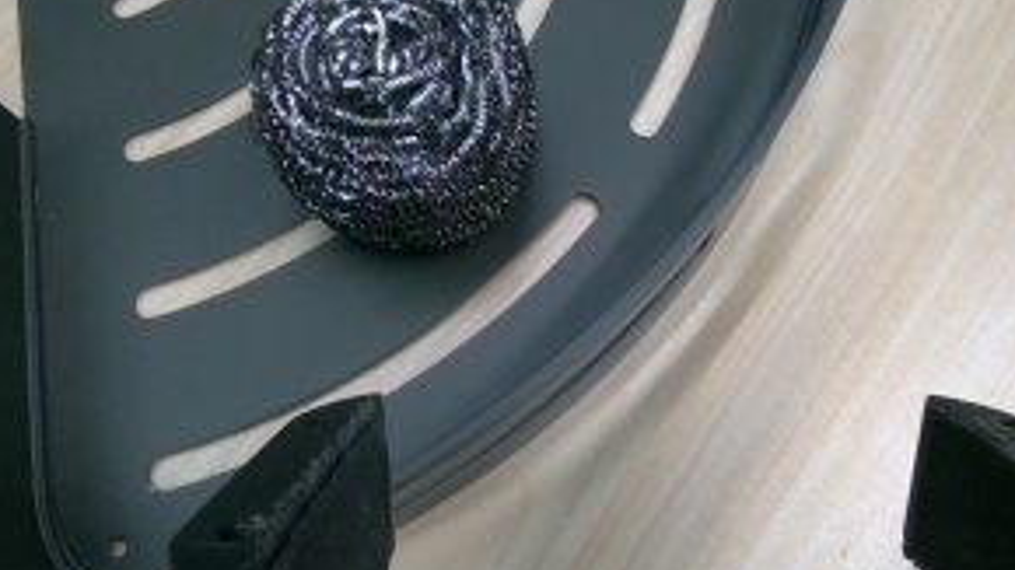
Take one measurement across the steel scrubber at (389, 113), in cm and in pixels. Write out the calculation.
Physical size ≈ 5.7 cm
Endpoints: (253, 113), (537, 113)
Apparent size = 537 − 253 = 284 px
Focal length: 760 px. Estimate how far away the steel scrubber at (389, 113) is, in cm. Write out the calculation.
Depth = focal length × physical size ÷ apparent size = 760 × 5.7 ÷ 284 = 15.3 cm
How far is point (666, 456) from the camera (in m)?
0.171
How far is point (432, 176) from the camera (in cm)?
14.8
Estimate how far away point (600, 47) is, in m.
0.194
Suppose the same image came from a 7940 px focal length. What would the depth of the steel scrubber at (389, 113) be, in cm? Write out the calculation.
Depth = focal length × physical size ÷ apparent size = 7940 × 5.7 ÷ 284 = 159.4 cm
